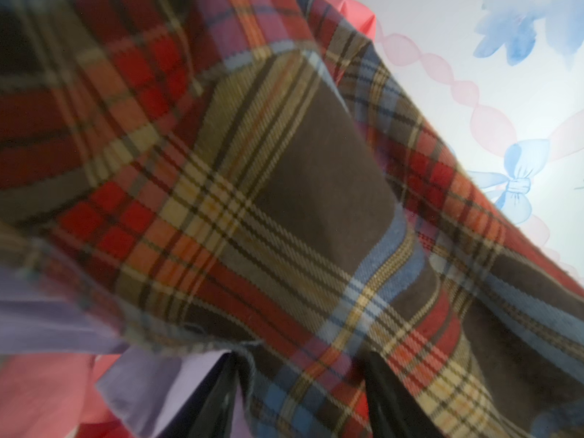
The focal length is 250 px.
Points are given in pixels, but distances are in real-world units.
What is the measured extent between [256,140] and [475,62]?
1.215 ft

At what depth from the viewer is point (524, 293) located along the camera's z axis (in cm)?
9.1

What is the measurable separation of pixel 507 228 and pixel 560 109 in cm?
34.8

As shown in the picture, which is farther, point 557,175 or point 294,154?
point 557,175

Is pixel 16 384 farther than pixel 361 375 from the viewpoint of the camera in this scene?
Yes

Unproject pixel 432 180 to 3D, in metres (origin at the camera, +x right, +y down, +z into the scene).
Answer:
(0.058, -0.015, 0.099)

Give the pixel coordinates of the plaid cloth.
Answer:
(298,181)

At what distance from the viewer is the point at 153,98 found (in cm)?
6.5

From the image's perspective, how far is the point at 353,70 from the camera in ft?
0.350

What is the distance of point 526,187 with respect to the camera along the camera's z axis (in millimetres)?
361

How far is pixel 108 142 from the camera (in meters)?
0.065

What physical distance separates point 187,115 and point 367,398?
0.097 metres

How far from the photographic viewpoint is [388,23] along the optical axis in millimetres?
306

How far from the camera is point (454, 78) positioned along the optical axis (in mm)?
315

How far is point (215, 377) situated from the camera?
0.075 metres

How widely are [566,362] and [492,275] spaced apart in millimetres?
38

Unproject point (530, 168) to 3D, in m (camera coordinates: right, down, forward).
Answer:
(0.351, -0.069, 0.345)

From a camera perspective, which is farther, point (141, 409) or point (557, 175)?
point (557, 175)
